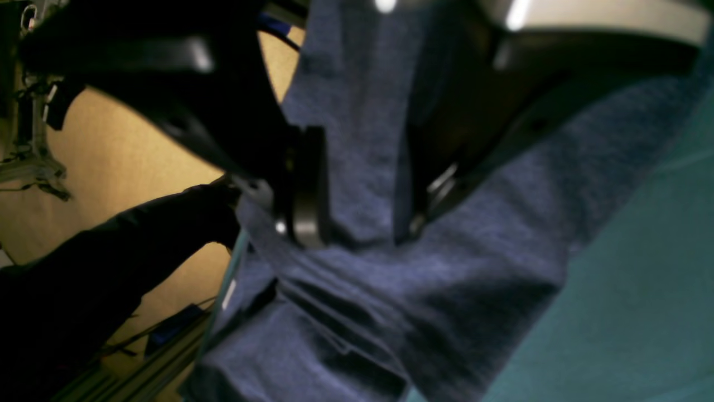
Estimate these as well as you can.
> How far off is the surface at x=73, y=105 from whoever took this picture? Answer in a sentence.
The surface at x=73, y=105 sits about 51.7 in away.
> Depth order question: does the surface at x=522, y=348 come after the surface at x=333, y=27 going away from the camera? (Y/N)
Y.
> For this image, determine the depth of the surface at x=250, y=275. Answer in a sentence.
The surface at x=250, y=275 sits about 8.3 in away.
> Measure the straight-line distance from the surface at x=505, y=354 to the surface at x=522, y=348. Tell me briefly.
Around 1.0 in, point to point.
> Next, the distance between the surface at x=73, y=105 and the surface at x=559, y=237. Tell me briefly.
Around 72.6 in, point to point.
